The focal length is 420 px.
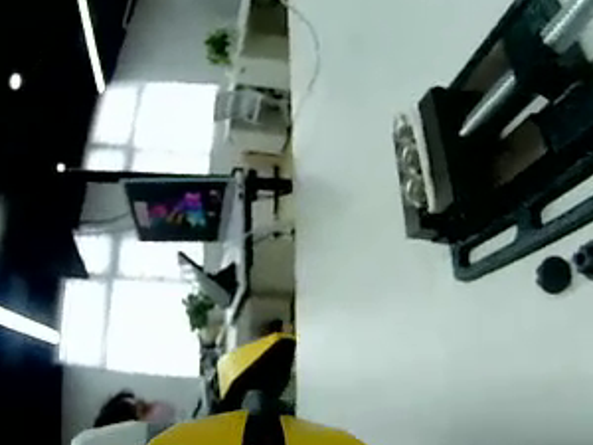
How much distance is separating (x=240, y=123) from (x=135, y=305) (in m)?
2.284

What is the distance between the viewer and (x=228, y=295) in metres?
0.899

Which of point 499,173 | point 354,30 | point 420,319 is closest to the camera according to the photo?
point 499,173

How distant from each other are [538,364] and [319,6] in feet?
2.362

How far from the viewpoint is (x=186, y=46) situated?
487.6 centimetres

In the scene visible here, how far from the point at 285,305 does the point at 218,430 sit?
4240 mm

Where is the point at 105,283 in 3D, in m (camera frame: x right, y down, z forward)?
(-2.060, 0.681, 4.196)

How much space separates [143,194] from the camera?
2.926 ft

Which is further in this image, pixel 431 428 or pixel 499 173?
pixel 431 428

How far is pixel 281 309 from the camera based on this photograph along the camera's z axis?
13.920 feet

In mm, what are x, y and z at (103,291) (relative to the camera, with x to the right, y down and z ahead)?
(-2074, 766, 4168)

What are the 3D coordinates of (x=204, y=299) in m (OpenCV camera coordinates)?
(-0.736, 0.629, 3.303)

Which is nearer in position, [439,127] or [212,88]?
[439,127]

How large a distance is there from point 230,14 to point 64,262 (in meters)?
4.872

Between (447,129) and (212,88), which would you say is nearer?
(447,129)

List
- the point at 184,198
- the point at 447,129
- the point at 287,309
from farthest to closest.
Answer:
1. the point at 287,309
2. the point at 184,198
3. the point at 447,129

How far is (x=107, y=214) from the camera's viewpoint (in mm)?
4381

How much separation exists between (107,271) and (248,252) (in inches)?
155.27

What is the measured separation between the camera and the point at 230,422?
97 millimetres

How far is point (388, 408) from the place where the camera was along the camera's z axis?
0.355m

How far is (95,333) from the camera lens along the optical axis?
4.026 meters

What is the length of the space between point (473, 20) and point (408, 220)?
155mm

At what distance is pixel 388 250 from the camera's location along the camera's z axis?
398 mm
